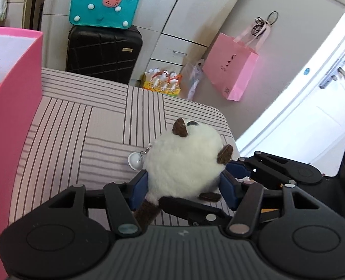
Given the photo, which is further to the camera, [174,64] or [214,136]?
[174,64]

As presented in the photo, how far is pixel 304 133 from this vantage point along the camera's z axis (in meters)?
0.911

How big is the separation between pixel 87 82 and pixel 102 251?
0.317 m

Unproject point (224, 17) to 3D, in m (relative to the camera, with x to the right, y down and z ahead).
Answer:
(0.311, -0.748, 0.956)

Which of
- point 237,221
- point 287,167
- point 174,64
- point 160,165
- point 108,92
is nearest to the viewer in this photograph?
point 237,221

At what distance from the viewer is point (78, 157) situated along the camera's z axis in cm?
22.0

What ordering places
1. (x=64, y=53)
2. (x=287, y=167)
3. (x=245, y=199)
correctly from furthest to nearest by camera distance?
(x=64, y=53)
(x=287, y=167)
(x=245, y=199)

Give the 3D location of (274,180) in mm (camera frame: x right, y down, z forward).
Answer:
(97, 41, 160)

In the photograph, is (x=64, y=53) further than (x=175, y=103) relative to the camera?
Yes

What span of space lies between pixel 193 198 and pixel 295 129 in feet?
3.187

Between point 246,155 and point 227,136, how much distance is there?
69.0cm

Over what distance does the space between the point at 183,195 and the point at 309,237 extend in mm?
105

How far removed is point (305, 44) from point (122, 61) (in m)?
0.814

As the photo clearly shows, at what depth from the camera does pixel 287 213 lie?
0.199ft

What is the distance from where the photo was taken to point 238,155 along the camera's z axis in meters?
0.362

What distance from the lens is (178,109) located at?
0.366 metres

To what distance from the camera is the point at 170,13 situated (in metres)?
0.880

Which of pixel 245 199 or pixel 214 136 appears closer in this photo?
pixel 245 199

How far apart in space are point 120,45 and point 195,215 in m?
0.824

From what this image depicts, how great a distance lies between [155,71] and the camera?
1187mm

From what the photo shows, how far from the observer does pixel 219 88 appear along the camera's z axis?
0.898 metres

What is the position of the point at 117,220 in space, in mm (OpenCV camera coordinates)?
(-21, 31, 66)

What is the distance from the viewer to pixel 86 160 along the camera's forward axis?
8.83 inches
